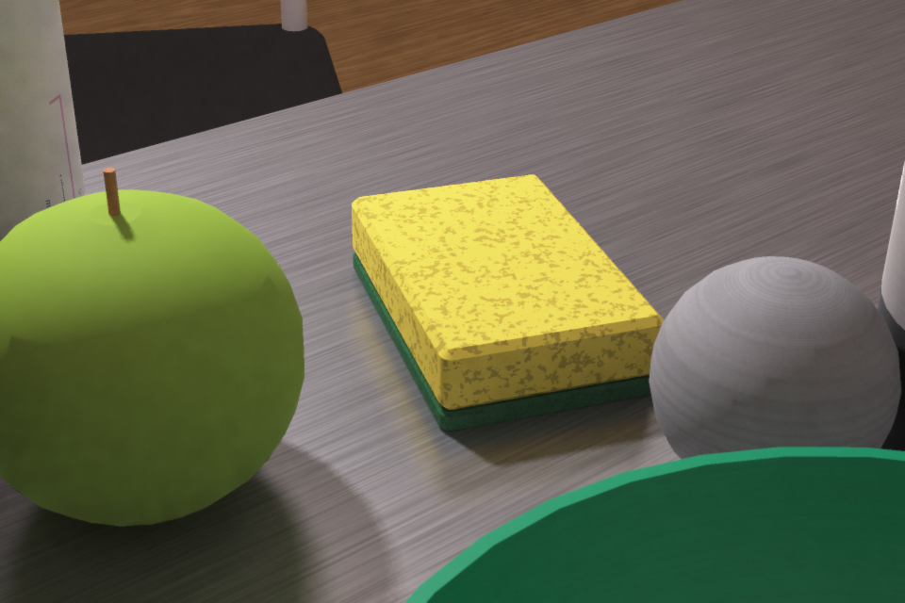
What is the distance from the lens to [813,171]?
487 millimetres

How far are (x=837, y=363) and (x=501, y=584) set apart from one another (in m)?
0.100

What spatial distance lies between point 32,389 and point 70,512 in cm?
3.3

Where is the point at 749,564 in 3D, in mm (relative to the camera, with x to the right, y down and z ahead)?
(55, 49, 256)

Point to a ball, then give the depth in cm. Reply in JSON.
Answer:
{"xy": [774, 362], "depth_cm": 29.3}

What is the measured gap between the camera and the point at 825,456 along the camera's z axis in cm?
25.7

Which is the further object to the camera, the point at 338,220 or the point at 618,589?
the point at 338,220

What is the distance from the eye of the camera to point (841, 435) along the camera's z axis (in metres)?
0.295

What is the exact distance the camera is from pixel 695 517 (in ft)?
0.835

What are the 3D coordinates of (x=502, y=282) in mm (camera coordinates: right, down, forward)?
(13, -5, 367)

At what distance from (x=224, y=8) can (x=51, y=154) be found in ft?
8.921

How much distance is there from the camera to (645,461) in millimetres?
339

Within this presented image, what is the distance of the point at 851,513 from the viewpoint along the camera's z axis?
258 mm

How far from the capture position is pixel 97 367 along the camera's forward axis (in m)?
0.274

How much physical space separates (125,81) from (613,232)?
1.010 metres

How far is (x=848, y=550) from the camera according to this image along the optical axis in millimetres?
258

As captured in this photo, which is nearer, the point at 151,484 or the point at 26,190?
the point at 151,484
